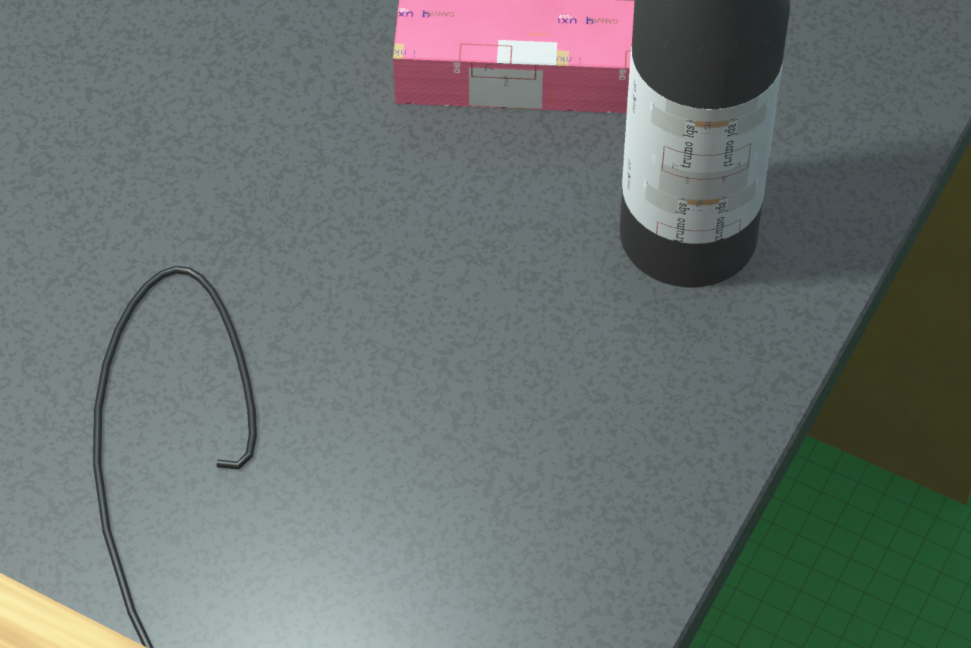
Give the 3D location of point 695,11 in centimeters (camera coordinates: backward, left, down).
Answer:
(-118.1, -10.0, -14.8)

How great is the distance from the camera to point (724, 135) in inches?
48.81

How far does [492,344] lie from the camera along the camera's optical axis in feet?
4.345

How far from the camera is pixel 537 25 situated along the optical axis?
1.400 meters

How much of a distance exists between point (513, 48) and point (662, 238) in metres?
0.153

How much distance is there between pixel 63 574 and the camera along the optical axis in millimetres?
1245

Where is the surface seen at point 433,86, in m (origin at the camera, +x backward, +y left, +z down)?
(-1.405, 0.029, -0.134)

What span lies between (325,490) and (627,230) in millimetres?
220

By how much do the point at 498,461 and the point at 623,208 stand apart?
15.9 cm

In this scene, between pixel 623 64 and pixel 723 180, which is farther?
pixel 623 64

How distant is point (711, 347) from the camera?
1323 mm

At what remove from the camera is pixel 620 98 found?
1.403 meters

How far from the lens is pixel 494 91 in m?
1.405

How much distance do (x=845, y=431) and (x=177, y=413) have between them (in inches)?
45.13

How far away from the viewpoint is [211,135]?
1407mm

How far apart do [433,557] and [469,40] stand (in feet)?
1.023

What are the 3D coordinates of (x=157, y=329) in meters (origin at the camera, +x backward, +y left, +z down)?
(-1.331, 0.176, 0.003)

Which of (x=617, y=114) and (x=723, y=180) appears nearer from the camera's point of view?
(x=723, y=180)

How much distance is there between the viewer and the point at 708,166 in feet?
4.130

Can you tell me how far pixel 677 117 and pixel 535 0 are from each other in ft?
0.680
